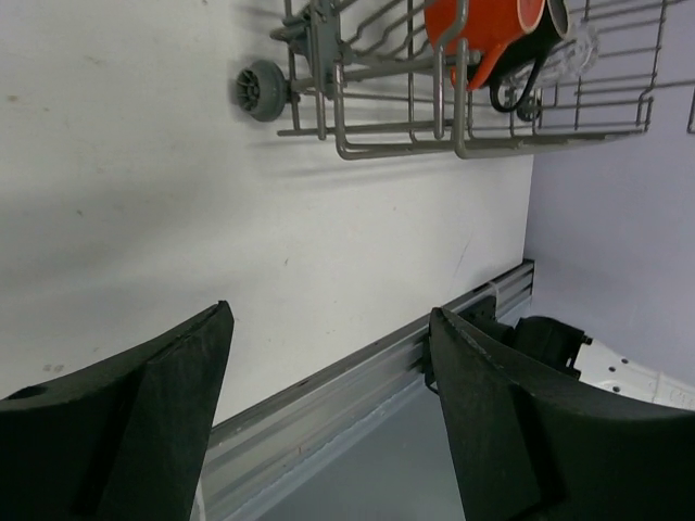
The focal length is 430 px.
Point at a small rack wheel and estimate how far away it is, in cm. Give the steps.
Location: (262, 86)
Endpoints: (261, 60), (261, 121)
Apparent size = 121 - 60 = 61 px
True size ≈ 3.5 cm
Distance from the camera = focal length * true size / apparent size = 430 * 3.5 / 61 = 24.7 cm
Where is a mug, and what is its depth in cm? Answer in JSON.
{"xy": [497, 22], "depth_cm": 24.9}
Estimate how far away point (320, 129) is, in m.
0.225
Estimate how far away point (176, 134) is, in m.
0.251
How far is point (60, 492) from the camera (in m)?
0.065
